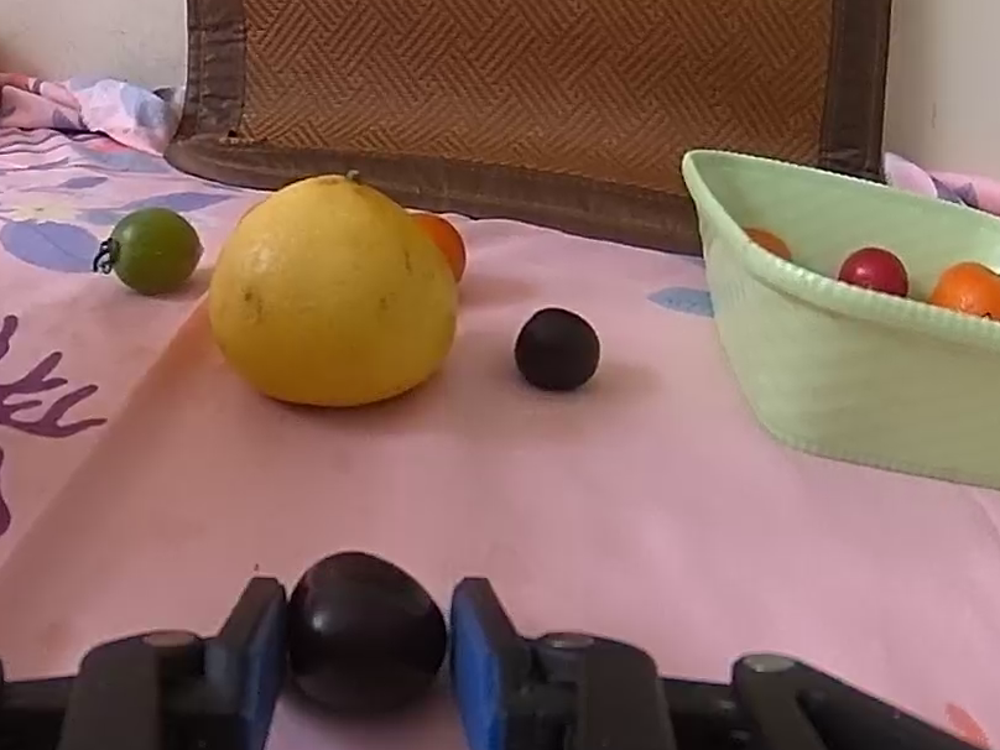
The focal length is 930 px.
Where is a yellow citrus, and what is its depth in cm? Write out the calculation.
Pixel: (331, 293)
Edges: (210, 279), (458, 305)
Size in the image = √((458 - 210)² + (305 - 279)²) = 249 px
Real size ≈ 6.3 cm
Depth = focal length × real size / size in the image = 930 × 6.3 / 249 = 23.5 cm
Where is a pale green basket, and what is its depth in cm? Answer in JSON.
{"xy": [941, 394], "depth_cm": 21.1}
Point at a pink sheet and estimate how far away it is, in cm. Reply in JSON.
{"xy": [633, 480], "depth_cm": 22.2}
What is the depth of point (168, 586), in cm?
17.7
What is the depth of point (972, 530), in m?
0.207
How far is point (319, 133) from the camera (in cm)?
49.3
